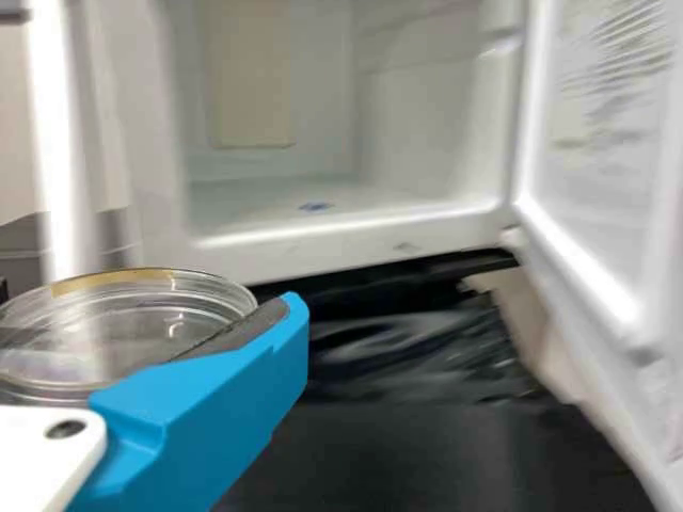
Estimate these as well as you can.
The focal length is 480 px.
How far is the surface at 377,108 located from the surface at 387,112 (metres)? My estimate is 0.019 m.
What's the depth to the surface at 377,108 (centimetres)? It's 50.9 cm away.
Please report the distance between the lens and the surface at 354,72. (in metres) 0.530 m, roughly.
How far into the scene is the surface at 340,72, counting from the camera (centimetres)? Its depth is about 53.6 cm.
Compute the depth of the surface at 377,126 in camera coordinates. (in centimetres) The depth is 51.1 cm.
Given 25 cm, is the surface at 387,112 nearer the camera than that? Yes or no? No.
